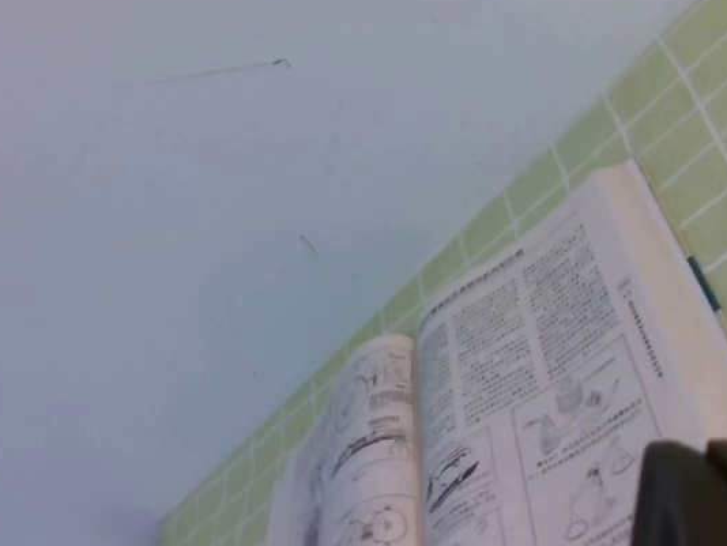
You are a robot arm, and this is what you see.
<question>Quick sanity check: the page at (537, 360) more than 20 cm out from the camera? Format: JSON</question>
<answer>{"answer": true}</answer>
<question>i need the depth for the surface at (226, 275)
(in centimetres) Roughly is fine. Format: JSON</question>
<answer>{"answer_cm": 64}</answer>
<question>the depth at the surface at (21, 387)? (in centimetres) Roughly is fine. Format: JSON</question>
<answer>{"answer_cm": 70}</answer>
